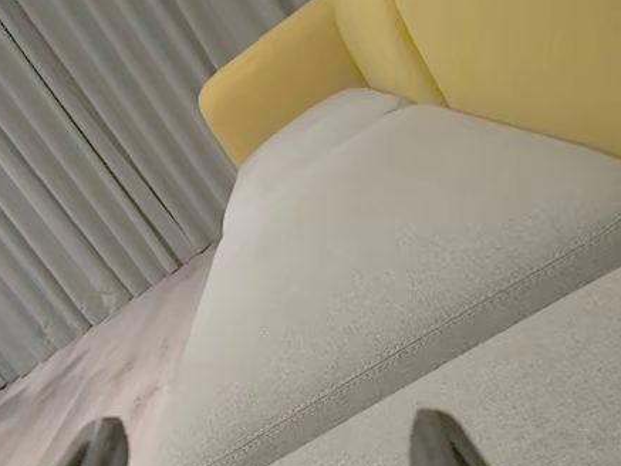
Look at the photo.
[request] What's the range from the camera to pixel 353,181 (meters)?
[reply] Approximately 1.137 m.
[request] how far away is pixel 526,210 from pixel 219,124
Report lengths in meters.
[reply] About 2.388 m, straight-line.
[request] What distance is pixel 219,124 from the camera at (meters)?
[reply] Pixel 219,124 sits about 2.952 m away.
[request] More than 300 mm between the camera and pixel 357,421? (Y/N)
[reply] Y
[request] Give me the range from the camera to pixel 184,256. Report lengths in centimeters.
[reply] 390.9 cm, roughly.
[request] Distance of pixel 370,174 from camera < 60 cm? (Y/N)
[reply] N
